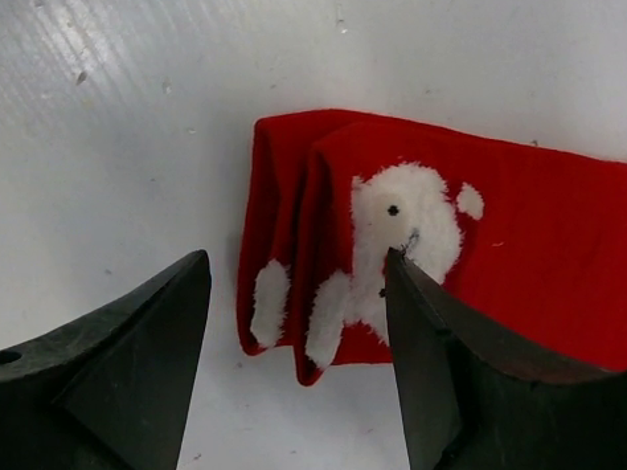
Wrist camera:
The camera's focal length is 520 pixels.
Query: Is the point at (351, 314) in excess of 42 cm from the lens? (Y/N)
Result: N
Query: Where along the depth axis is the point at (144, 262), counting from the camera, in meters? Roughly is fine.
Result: 0.17 m
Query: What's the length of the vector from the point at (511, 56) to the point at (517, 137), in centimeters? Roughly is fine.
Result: 3 cm
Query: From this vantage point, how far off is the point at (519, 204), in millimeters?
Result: 169 mm
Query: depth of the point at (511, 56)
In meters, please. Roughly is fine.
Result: 0.16 m
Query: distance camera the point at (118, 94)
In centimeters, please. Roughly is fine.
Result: 15 cm
